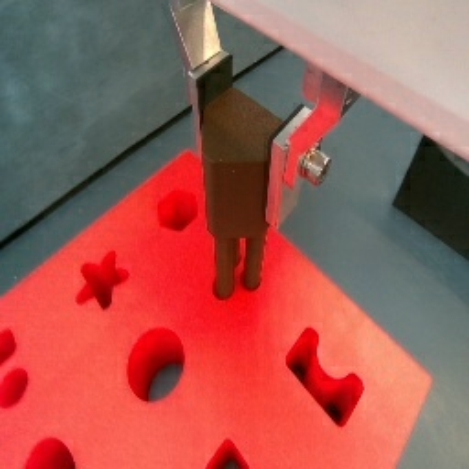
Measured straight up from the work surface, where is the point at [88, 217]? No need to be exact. The point at [88, 217] is 0 centimetres above the work surface.
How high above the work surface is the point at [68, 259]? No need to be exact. Relative to the work surface, the height of the point at [68, 259] is 5 centimetres.
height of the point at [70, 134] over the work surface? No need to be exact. The point at [70, 134] is 4 centimetres above the work surface.
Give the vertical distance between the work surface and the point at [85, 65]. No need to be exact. Measured up from the work surface, the point at [85, 65] is at 7 centimetres.
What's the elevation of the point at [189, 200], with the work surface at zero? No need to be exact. Measured up from the work surface, the point at [189, 200] is at 4 centimetres.
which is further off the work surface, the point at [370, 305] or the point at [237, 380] Of the point at [370, 305] and the point at [237, 380], the point at [237, 380] is higher.
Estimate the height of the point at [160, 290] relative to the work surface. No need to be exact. The point at [160, 290] is 5 centimetres above the work surface.
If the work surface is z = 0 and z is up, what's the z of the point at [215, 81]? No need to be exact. The point at [215, 81] is 15 centimetres above the work surface.
